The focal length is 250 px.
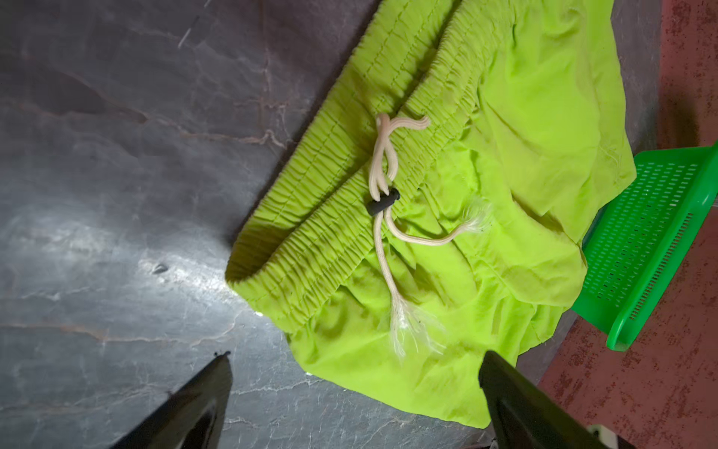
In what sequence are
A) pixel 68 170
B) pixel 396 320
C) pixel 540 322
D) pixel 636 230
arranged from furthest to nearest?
pixel 636 230
pixel 540 322
pixel 396 320
pixel 68 170

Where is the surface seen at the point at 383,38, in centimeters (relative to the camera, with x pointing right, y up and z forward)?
(1.7, 10.8, 15.8)

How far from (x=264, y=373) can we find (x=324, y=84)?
0.197 meters

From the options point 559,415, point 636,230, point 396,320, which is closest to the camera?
point 559,415

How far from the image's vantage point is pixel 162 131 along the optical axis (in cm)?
12.0

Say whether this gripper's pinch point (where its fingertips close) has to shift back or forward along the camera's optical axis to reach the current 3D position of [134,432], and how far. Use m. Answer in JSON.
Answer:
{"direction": "back", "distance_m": 0.032}

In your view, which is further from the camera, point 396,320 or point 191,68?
point 396,320

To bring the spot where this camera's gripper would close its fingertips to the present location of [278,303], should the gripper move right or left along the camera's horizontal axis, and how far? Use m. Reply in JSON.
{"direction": "left", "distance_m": 0.043}

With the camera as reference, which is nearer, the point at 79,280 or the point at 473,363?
the point at 79,280

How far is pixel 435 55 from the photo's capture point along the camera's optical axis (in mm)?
176

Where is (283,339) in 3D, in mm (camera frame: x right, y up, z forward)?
(-55, -83, 193)

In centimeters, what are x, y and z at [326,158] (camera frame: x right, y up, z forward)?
(-1.9, 3.8, 16.1)

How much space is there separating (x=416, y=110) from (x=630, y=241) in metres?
0.518

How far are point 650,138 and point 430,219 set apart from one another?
2.057ft

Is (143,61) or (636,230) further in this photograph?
(636,230)

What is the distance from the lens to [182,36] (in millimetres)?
113

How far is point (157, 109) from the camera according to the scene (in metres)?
0.116

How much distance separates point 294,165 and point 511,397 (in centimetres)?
14.1

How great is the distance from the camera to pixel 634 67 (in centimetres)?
37.1

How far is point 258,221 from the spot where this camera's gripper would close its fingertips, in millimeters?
95

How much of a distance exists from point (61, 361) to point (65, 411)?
30 millimetres

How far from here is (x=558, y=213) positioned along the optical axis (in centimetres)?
32.5

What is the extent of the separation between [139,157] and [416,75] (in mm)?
169

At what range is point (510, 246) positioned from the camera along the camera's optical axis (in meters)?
0.292

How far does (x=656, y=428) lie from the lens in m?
0.539

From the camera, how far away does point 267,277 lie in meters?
0.142

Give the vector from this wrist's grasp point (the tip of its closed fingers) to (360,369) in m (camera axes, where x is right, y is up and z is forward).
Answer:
(0.004, -0.059, 0.108)
